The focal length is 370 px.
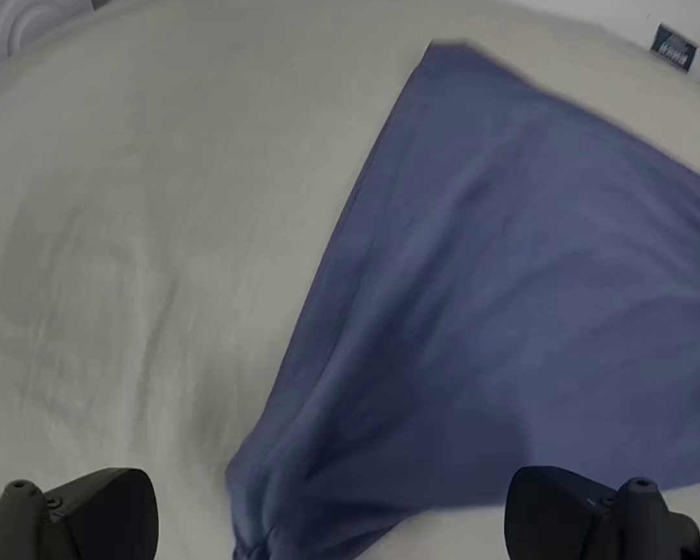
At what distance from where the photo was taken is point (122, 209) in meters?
0.226

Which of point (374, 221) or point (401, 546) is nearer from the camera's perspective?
point (401, 546)

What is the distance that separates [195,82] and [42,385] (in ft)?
1.055

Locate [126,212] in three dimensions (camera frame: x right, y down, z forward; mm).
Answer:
(-158, -50, 225)

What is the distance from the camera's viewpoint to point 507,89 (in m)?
0.329

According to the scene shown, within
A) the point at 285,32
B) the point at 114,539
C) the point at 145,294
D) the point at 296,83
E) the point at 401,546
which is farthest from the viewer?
the point at 285,32

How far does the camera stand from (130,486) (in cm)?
7.4

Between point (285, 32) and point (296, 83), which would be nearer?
point (296, 83)

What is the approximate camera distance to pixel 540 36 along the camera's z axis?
1.692ft

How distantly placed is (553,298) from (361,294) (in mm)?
122

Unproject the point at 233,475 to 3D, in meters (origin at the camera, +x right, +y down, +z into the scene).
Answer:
(-0.051, 0.086, 0.140)

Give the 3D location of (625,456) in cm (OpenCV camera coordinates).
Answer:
(15.1, 9.3, 14.6)

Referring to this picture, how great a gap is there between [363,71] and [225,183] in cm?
20.5

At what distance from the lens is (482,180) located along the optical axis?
252 millimetres

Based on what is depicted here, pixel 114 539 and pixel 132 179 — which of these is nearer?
pixel 114 539

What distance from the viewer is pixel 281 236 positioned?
21.7 centimetres

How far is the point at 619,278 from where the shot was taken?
0.713 ft

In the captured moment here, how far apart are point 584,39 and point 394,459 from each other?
2.967ft

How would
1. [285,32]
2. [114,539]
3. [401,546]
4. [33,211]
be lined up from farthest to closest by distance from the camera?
[285,32] > [33,211] > [401,546] > [114,539]

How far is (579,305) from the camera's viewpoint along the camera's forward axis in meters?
0.207

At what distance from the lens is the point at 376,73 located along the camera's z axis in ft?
1.117

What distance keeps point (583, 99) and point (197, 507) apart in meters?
0.544

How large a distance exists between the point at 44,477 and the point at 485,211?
316 millimetres
